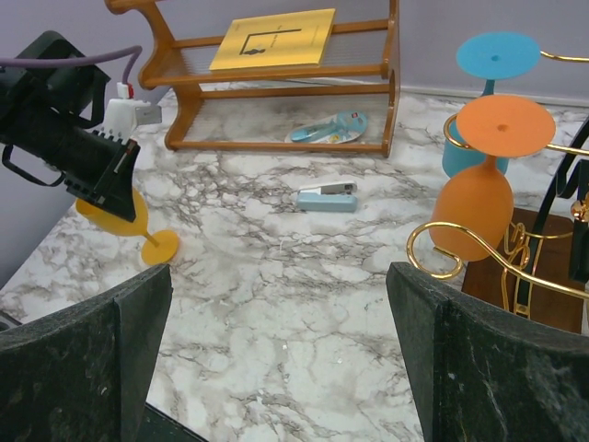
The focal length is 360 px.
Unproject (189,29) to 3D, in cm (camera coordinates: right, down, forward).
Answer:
(-26.1, -47.2, 87.6)

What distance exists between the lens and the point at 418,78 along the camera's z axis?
29.08 inches

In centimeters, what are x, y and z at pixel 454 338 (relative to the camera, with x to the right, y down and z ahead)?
(3.9, 2.9, 8.9)

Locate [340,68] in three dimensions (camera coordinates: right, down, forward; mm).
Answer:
(72, -249, 583)

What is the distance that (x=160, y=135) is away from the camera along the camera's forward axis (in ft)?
2.882

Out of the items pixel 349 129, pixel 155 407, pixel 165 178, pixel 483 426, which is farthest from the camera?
pixel 165 178

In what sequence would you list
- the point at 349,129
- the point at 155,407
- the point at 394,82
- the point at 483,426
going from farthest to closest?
1. the point at 349,129
2. the point at 394,82
3. the point at 155,407
4. the point at 483,426

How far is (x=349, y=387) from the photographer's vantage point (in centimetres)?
47.3

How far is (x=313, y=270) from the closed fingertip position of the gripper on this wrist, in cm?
43.4

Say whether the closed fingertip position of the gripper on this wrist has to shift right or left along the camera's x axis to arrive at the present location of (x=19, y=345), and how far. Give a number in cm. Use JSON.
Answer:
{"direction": "left", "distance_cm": 4.6}

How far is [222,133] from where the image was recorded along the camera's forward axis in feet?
2.696

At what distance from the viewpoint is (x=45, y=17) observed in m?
0.720

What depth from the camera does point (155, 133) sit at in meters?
0.889

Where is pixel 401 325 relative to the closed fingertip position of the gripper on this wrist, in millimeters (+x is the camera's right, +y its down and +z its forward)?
(45, 19, -18)

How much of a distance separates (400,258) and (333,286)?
0.365ft

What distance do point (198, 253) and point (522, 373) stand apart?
2.067 feet

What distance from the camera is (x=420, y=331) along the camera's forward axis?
0.368 ft

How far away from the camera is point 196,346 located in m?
0.557

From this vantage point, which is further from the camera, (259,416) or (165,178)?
(165,178)

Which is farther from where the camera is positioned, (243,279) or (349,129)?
(349,129)

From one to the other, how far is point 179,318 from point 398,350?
347 mm

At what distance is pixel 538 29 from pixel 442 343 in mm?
688

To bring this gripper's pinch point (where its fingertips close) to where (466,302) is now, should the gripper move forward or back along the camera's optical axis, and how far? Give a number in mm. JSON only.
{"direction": "back", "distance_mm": 53}

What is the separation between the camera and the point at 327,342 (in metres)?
0.512

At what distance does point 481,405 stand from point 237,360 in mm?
496

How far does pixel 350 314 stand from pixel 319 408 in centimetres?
13.1

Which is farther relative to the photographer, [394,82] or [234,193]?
[234,193]
